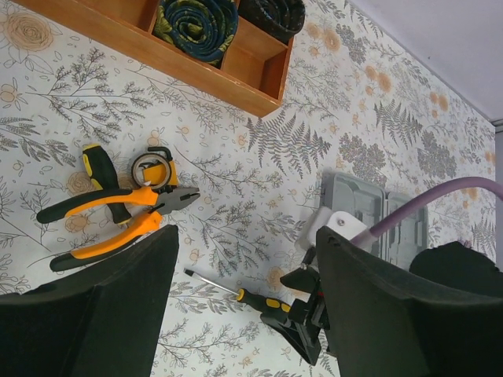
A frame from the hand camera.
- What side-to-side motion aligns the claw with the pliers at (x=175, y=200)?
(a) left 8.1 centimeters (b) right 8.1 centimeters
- (a) left 8.1 centimeters
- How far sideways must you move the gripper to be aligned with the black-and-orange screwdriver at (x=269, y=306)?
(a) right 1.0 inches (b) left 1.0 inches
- (a) right 1.0 inches
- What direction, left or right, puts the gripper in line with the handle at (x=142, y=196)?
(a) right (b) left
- (b) left
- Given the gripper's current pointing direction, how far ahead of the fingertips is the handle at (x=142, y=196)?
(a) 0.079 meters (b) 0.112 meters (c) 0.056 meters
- (b) 0.112 meters
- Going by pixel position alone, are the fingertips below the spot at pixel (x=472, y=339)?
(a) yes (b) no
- (b) no
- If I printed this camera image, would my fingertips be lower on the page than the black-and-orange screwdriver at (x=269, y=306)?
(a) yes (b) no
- (b) no
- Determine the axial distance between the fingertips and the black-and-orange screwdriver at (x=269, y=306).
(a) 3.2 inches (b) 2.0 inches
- (b) 2.0 inches
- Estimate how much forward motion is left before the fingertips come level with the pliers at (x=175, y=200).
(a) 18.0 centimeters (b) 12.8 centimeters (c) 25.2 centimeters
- (b) 12.8 centimeters
